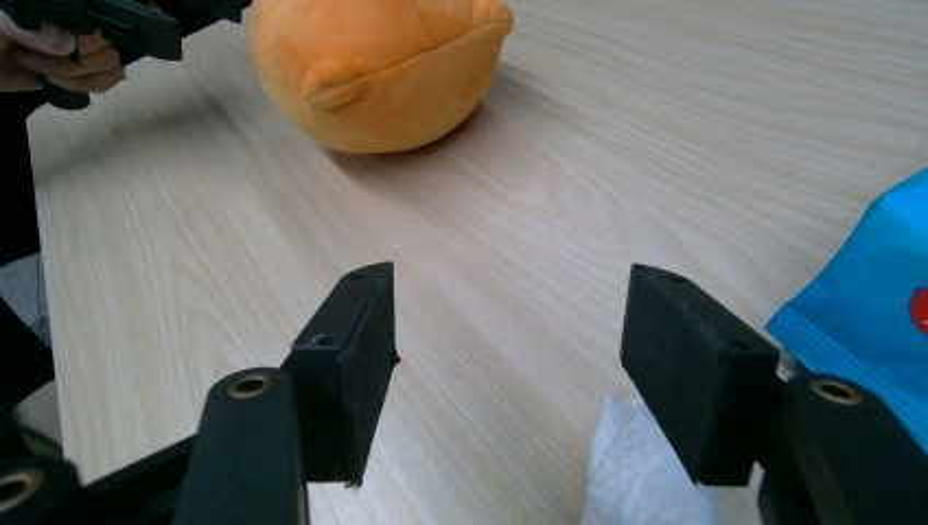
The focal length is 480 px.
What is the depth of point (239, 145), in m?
0.334
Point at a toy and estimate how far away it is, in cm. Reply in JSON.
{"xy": [375, 68], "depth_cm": 21.3}
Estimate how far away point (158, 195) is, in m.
0.315
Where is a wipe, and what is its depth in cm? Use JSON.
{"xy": [852, 324], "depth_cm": 12.8}
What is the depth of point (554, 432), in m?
0.161
